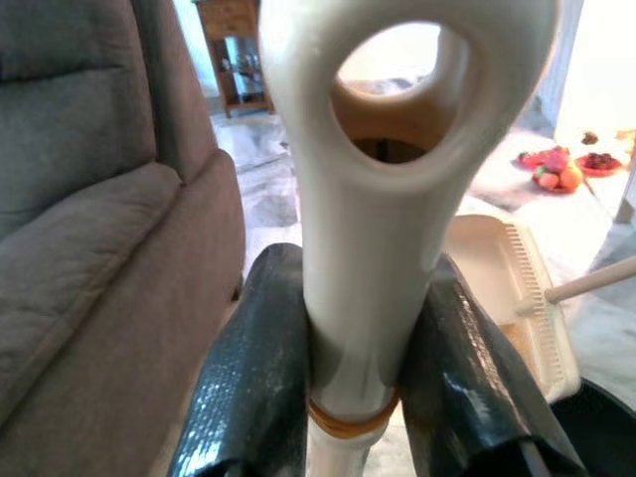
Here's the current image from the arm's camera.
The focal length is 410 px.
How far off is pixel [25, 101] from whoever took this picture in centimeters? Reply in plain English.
I'd say 76.6 cm.
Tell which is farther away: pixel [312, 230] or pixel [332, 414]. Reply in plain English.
Pixel [332, 414] is farther.
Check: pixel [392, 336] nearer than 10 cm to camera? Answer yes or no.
yes
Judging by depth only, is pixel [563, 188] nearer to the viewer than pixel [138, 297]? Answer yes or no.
no
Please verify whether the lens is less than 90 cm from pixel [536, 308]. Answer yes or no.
yes
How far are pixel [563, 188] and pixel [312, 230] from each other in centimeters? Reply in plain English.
They're about 165.3 cm apart.
